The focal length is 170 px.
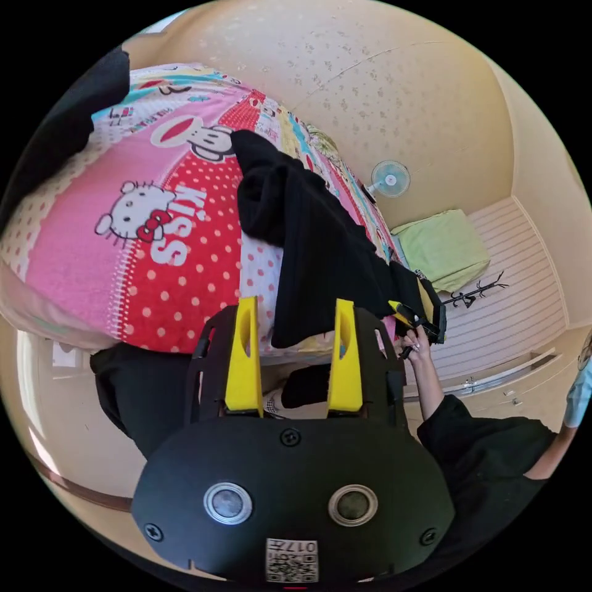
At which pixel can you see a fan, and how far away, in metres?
(390, 179), 1.247 metres

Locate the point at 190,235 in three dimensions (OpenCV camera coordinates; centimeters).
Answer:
(-11.2, -6.8, 14.9)

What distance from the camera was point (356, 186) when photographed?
120.3 centimetres

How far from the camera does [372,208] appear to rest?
50.76 inches

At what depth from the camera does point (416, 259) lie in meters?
2.004

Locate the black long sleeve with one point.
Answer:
[308,247]

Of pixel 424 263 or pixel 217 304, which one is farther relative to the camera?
pixel 424 263

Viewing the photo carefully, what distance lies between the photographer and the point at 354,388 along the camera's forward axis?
67 millimetres

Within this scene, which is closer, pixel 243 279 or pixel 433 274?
pixel 243 279

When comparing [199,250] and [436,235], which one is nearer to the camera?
[199,250]

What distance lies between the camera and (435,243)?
1.859 metres

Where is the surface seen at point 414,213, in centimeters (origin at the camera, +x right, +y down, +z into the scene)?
(161.1, -123.9, 194.1)

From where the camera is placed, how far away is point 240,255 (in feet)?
0.624

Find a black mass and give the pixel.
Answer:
(61, 123)

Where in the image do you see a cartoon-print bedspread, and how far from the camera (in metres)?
(153, 277), 0.118 metres

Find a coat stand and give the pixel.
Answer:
(478,291)

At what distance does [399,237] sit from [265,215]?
2596mm

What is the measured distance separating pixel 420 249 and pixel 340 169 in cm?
168.2

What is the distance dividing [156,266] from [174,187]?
0.110m

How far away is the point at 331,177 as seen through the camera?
74.7 cm

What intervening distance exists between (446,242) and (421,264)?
0.514 metres

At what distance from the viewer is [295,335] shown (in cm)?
22.2
